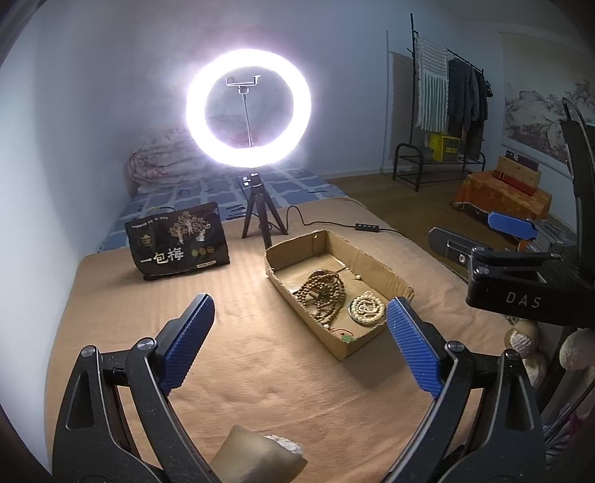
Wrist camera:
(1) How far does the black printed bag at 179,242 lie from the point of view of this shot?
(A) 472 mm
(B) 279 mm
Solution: A
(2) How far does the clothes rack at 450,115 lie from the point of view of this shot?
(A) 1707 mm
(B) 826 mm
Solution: A
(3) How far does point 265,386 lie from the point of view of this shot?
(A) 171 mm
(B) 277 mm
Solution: B
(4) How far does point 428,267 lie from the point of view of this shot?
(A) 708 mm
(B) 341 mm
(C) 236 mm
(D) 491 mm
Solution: D
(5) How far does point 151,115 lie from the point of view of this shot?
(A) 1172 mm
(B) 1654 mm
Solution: A
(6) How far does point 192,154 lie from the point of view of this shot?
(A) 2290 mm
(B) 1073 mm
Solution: B
